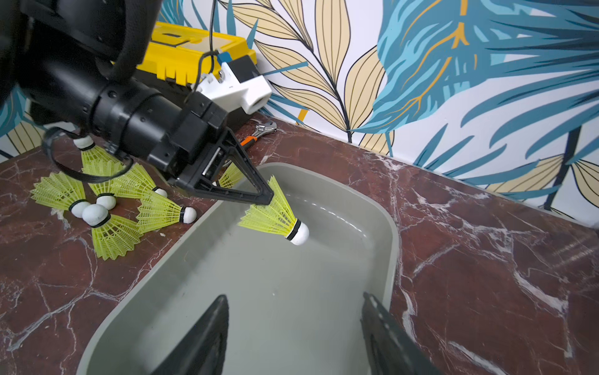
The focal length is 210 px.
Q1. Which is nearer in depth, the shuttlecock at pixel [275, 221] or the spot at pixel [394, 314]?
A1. the shuttlecock at pixel [275, 221]

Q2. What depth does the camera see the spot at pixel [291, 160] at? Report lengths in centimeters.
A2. 49.0 cm

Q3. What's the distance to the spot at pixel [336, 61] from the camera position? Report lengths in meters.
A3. 0.482 m

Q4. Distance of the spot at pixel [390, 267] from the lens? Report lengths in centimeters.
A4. 26.6 cm

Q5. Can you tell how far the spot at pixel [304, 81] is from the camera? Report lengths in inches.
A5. 21.3 in

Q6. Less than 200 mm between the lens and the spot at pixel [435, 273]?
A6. no

